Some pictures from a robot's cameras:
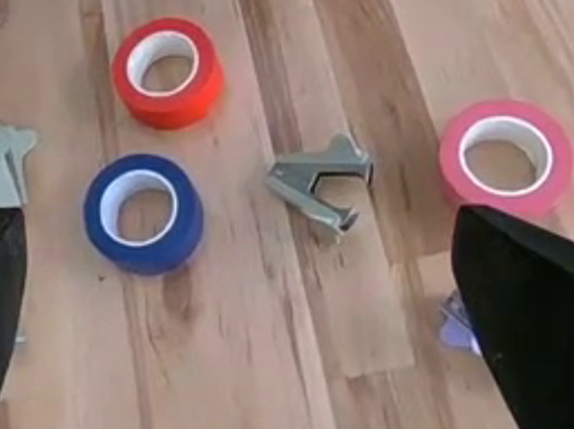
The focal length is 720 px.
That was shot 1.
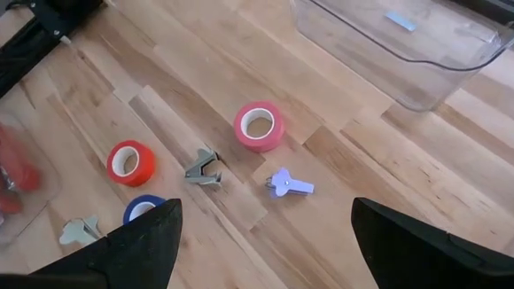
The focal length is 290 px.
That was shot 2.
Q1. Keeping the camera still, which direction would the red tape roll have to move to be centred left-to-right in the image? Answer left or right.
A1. right

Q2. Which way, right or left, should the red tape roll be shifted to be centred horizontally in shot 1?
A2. right

